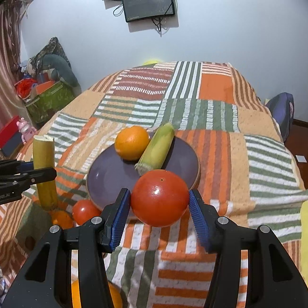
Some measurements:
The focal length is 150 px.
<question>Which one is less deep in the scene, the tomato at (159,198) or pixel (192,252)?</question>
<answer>tomato at (159,198)</answer>
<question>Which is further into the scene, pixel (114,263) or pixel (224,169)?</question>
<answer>pixel (224,169)</answer>
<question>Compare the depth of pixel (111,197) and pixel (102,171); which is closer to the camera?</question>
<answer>pixel (111,197)</answer>
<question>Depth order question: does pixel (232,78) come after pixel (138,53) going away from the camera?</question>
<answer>No.</answer>
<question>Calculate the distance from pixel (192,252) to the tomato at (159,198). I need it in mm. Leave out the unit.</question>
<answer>100</answer>
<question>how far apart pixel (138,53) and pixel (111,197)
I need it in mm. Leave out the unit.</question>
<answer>1274</answer>
